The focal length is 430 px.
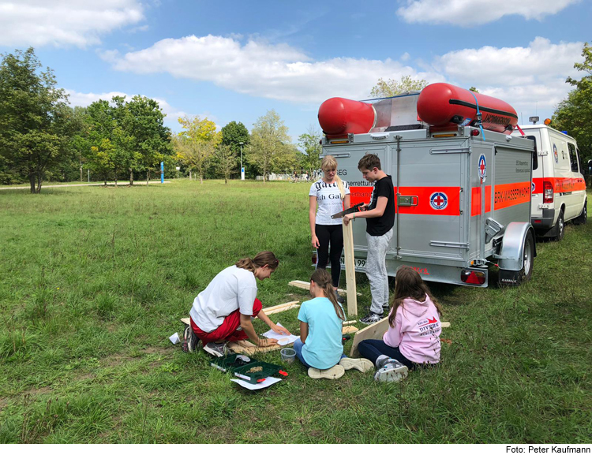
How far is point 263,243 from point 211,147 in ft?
163

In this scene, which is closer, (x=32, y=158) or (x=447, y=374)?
(x=447, y=374)

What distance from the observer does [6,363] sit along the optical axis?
14.0 feet

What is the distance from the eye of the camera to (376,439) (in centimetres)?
293

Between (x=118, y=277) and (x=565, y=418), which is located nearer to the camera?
(x=565, y=418)

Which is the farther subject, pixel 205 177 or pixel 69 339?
pixel 205 177

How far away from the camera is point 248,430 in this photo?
311 cm

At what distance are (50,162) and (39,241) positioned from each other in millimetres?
22349

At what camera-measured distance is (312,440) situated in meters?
2.99

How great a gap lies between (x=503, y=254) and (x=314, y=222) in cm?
297

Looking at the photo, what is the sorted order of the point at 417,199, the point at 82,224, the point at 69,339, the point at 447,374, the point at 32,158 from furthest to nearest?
the point at 32,158 → the point at 82,224 → the point at 417,199 → the point at 69,339 → the point at 447,374

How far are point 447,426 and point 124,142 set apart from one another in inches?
1866

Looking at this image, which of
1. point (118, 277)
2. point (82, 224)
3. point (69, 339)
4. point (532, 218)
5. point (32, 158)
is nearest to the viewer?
point (69, 339)

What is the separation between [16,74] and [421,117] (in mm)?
30664

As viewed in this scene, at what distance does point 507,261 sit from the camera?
6.42 meters

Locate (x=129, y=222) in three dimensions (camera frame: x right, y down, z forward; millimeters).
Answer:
(-5579, -343, 14203)

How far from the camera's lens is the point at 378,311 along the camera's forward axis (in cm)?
551

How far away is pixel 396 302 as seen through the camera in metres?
3.92

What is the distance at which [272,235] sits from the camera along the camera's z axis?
471 inches

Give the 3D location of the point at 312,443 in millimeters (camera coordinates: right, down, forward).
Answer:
(113, 1467, 2959)

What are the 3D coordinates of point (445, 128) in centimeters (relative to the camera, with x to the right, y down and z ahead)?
(196, -138, 558)

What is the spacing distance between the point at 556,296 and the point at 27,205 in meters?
22.1

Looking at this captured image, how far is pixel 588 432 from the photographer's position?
2.87 meters
